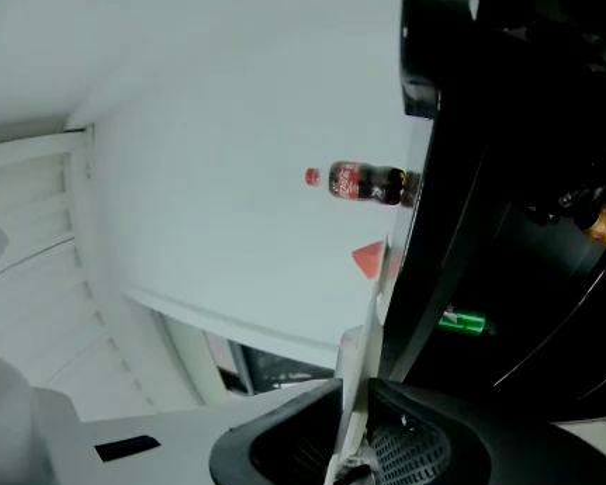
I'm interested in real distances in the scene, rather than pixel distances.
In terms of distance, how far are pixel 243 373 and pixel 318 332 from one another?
1034mm

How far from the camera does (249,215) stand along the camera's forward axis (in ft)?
2.104

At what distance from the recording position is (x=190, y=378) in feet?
5.465

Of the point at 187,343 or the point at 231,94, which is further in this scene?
the point at 187,343

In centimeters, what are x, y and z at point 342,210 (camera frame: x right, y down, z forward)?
(9.6, -8.2, 53.0)

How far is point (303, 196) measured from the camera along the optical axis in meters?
0.561

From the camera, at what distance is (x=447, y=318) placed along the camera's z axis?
0.250m

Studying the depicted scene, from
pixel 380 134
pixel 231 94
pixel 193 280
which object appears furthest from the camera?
pixel 193 280

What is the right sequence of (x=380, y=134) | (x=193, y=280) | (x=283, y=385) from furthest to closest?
(x=283, y=385) → (x=193, y=280) → (x=380, y=134)

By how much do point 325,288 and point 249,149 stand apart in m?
0.441

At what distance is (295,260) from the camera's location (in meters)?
0.625

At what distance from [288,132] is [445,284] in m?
0.528

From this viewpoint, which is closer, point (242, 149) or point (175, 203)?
point (242, 149)

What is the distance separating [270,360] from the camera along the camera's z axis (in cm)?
127.0

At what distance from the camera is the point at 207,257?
763 millimetres

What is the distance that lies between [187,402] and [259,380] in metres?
1.073

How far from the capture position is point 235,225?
67.2cm

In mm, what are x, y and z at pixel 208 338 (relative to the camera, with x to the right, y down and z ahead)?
(-659, 614, 1339)

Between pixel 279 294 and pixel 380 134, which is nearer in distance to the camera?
pixel 380 134

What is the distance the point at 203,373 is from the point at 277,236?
1588 mm

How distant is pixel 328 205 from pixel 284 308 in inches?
14.54

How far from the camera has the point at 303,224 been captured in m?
0.584

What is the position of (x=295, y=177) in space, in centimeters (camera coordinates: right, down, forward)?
(-2.1, -16.5, 55.2)
